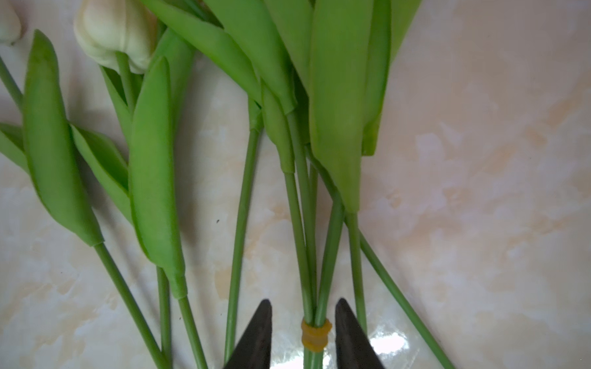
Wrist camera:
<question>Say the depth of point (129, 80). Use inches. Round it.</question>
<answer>5in, roughly.</answer>
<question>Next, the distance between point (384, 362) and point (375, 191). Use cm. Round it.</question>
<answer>About 9cm apart.</answer>
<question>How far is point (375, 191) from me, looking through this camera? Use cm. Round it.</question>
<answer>12cm.</answer>
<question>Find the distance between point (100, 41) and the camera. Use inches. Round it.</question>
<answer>Approximately 4in.</answer>
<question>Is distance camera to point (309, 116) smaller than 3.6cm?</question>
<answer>nope</answer>
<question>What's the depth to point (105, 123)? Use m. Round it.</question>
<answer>It's roughly 0.14m from the lens.</answer>
